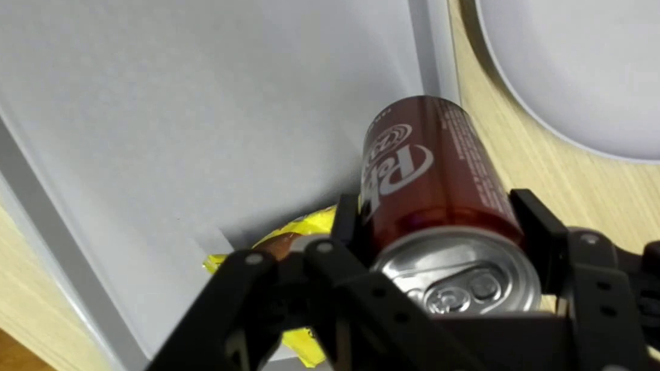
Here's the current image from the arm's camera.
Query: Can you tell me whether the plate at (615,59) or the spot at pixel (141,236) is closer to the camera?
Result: the plate at (615,59)
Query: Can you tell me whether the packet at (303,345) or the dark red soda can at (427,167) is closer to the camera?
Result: the dark red soda can
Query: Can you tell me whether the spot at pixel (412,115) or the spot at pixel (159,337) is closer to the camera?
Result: the spot at pixel (412,115)
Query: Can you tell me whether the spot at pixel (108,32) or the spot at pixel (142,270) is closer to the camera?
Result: the spot at pixel (108,32)
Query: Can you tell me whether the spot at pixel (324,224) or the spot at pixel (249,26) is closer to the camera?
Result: the spot at pixel (249,26)
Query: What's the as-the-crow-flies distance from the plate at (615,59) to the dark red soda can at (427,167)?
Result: approx. 7.4 inches
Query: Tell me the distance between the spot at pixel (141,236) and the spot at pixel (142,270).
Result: approx. 1.2 inches
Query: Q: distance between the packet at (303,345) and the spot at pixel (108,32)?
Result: approx. 9.4 inches
